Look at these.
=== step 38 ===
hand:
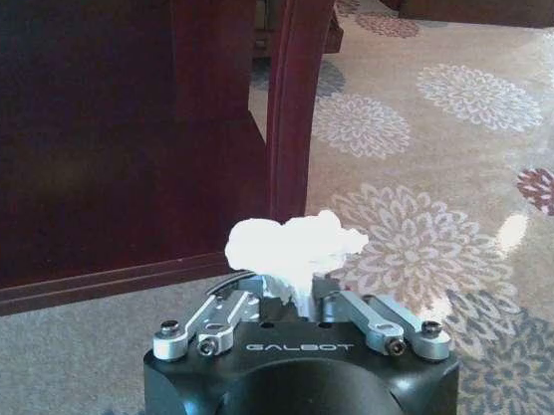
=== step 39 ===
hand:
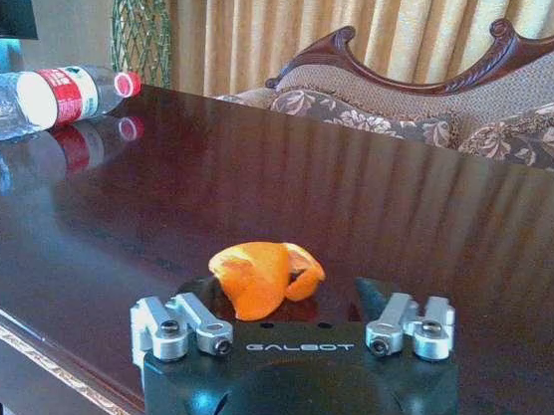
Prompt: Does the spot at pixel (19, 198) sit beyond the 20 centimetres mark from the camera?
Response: Yes.

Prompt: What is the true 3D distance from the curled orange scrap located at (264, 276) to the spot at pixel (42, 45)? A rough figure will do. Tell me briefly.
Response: They're about 268 centimetres apart.

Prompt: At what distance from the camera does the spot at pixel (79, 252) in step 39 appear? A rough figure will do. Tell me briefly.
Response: Maybe 25 centimetres.

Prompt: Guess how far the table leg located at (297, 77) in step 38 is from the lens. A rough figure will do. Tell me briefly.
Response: I'd say 59 centimetres.

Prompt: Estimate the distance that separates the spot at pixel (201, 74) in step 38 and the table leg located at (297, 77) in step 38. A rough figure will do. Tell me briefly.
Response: Approximately 41 centimetres.

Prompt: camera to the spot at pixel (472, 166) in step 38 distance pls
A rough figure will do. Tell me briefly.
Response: Close to 111 centimetres.

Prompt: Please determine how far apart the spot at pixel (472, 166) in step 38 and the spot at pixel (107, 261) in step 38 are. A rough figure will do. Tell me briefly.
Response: Approximately 98 centimetres.

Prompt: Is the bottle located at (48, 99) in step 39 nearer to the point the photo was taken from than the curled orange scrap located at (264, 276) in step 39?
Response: No.

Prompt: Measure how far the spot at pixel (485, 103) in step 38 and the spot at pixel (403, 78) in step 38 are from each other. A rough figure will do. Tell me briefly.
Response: Roughly 29 centimetres in a straight line.

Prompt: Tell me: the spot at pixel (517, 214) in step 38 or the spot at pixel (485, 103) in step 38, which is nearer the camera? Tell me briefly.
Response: The spot at pixel (517, 214) in step 38 is the nearer one.

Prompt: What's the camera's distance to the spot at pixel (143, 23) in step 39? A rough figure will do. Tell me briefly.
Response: 194 centimetres or so.

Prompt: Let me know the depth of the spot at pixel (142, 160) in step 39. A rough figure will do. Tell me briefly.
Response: The camera is 38 centimetres from the spot at pixel (142, 160) in step 39.

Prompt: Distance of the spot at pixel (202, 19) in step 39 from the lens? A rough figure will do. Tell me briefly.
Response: Looks like 241 centimetres.

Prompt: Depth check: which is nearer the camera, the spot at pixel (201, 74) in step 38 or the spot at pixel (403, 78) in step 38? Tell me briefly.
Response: That would be the spot at pixel (201, 74) in step 38.

